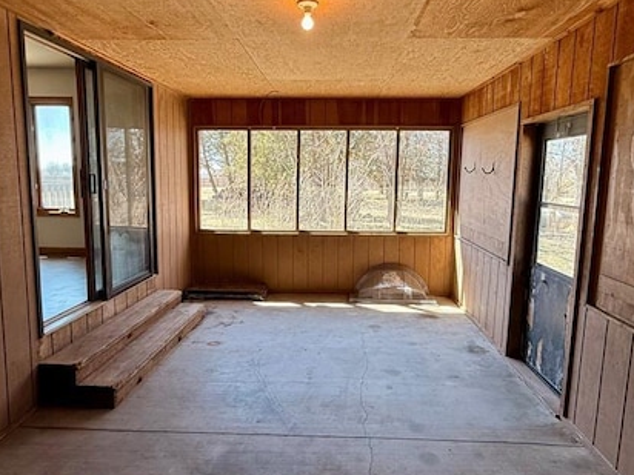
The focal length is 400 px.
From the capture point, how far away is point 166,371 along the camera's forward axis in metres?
3.10

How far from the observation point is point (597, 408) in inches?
83.7

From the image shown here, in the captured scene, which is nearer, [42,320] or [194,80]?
[42,320]

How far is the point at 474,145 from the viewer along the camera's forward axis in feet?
14.0

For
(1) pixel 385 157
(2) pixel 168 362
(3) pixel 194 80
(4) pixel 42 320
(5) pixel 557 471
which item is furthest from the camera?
(1) pixel 385 157

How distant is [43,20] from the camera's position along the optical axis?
2.45 m

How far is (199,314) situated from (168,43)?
8.21 feet

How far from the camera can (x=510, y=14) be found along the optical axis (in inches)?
86.7

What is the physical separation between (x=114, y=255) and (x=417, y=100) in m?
3.71

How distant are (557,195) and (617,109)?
91cm

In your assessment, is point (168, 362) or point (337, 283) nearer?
point (168, 362)

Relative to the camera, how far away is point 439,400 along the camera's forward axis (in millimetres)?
2672

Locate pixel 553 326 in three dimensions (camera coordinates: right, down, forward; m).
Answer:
(1.67, 0.63, 2.81)

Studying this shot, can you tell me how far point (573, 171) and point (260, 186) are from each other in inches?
137

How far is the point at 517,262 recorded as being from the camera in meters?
3.27

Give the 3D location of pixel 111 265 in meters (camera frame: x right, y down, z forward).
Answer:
(-1.70, 0.22, 3.43)

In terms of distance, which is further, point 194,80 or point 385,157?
point 385,157

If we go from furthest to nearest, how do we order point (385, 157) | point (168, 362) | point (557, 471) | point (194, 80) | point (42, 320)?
point (385, 157) > point (194, 80) > point (168, 362) > point (42, 320) > point (557, 471)

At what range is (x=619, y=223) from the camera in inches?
78.3

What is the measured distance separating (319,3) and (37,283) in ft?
7.70

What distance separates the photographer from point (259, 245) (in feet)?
17.2

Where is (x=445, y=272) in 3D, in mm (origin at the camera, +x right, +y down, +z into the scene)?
(1648, 445, 5116)

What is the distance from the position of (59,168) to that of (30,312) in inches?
145
